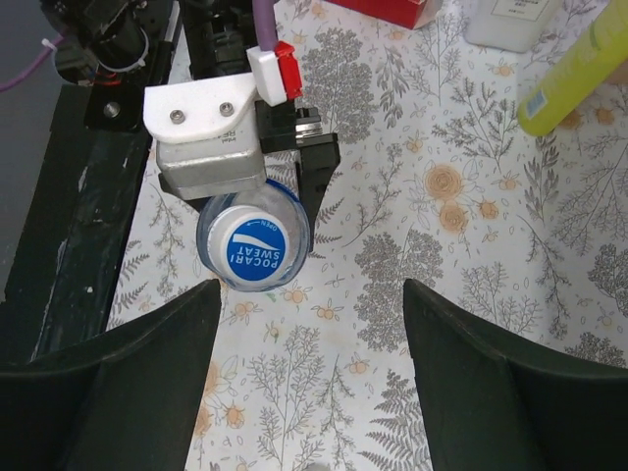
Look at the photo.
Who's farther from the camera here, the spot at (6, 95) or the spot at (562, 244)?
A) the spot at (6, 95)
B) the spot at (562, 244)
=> A
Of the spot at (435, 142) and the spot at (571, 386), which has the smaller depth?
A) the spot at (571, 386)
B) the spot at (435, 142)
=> A
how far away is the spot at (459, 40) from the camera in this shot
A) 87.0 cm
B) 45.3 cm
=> B
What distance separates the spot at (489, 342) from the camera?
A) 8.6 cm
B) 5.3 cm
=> A
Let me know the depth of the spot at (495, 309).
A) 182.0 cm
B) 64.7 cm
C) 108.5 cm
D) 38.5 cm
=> D
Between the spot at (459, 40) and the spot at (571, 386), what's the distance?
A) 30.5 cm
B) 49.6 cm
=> B
